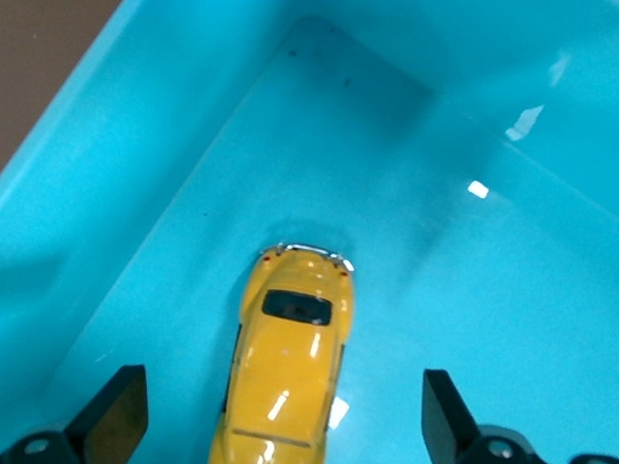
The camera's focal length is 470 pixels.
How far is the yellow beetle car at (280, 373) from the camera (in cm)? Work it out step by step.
Actual span ≈ 4.1 cm
Edge pixels: (232, 364), (337, 384)
Span in pixels = √((337 - 232)² + (384 - 364)²) = 107 px
Distance = focal length · actual span / span in pixels = 470 · 4.1 / 107 = 18.0 cm
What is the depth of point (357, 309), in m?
0.21
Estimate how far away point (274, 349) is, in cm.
17.7
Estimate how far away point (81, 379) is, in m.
0.20
